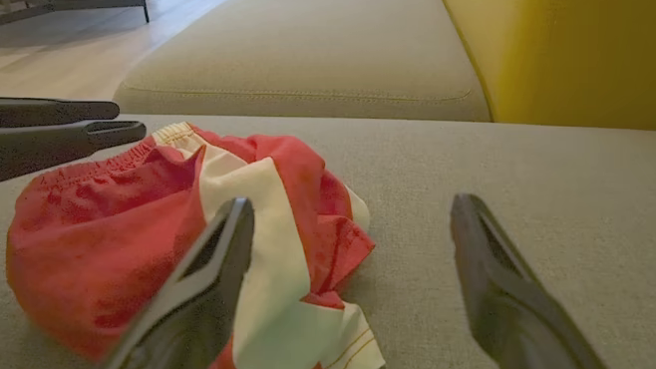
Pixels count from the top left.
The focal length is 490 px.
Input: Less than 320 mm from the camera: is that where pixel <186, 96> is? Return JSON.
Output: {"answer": false}
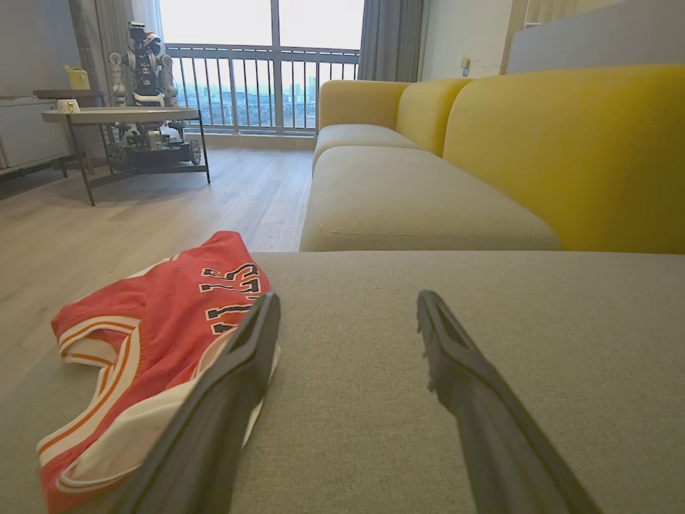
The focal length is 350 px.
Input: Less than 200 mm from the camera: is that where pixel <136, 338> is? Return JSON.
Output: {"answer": false}
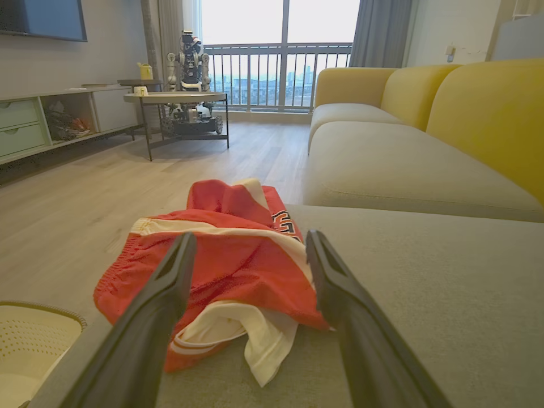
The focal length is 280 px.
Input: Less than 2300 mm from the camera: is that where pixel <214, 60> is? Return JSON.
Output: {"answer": false}
